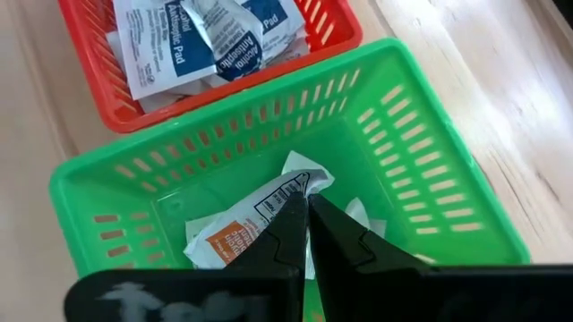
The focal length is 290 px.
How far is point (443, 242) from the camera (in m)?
0.146
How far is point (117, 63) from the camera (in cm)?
13.4
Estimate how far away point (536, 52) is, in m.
0.209
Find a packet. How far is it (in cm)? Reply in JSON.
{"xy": [243, 234], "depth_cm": 13.2}
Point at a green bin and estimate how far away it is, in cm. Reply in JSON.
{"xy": [430, 180], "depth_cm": 14.2}
